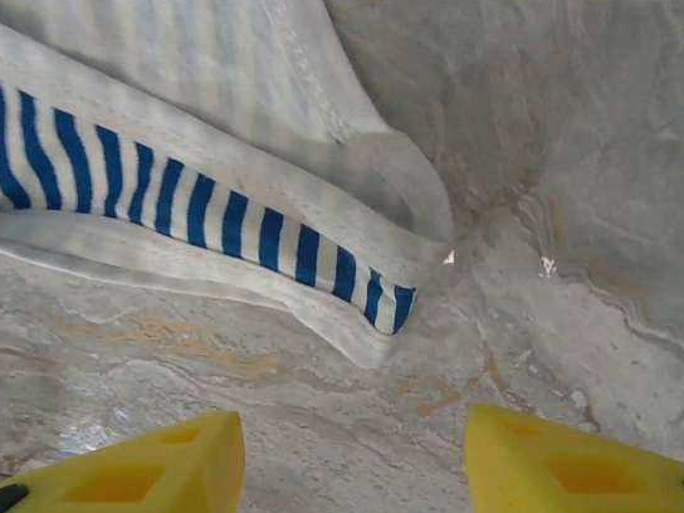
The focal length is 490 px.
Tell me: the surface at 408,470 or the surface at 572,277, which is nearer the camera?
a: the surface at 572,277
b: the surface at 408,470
a
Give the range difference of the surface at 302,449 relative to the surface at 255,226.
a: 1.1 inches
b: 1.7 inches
b
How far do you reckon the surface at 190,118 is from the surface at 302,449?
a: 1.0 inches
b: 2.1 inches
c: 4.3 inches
c
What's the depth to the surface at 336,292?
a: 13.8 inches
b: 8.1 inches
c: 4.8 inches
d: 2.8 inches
c
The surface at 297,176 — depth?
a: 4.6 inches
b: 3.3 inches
a
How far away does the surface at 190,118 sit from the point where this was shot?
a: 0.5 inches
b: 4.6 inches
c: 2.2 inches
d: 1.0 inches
b
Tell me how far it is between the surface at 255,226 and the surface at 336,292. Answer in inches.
1.0 inches
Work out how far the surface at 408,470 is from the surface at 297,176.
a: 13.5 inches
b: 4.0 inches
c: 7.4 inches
b
